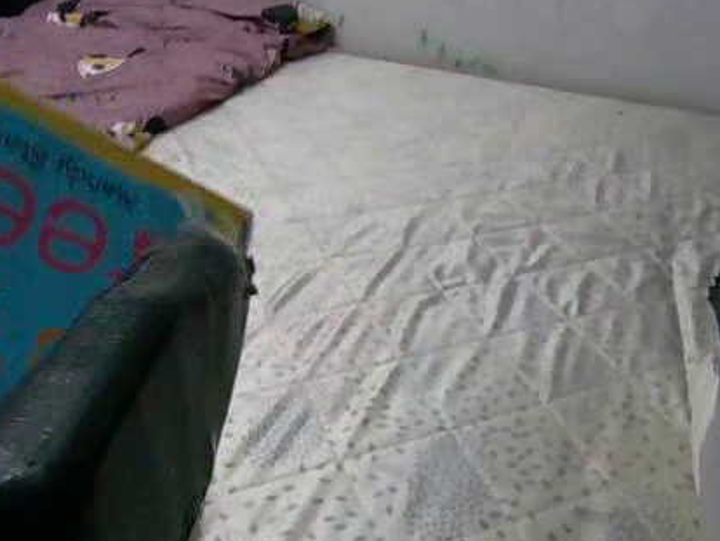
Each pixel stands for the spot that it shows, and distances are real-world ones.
[request] Report the point-to-point distance between the point at (388, 420) and the point at (588, 204).
[reply] 487 millimeters
[request] What's the distance from my viewpoint to the point at (388, 420)?
[reply] 633 millimeters
[request] Between the point at (425, 253) and the point at (705, 192), what's closest to the camera?
[reply] the point at (425, 253)
[request] The point at (540, 305) or the point at (567, 159): which one is farther away from the camera?
[reply] the point at (567, 159)
